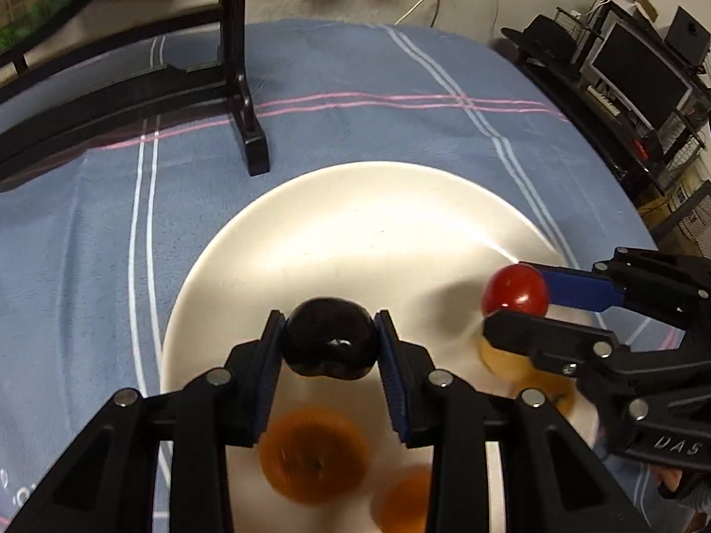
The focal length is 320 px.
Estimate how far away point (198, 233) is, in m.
0.194
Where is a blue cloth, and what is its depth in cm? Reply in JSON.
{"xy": [101, 207], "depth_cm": 19.2}
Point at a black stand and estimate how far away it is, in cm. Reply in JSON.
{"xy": [204, 91], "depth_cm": 22.0}
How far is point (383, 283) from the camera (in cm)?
18.4
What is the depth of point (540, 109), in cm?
31.8
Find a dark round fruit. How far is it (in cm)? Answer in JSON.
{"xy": [329, 337], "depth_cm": 10.3}
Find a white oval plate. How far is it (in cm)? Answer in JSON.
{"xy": [412, 242], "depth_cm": 19.7}
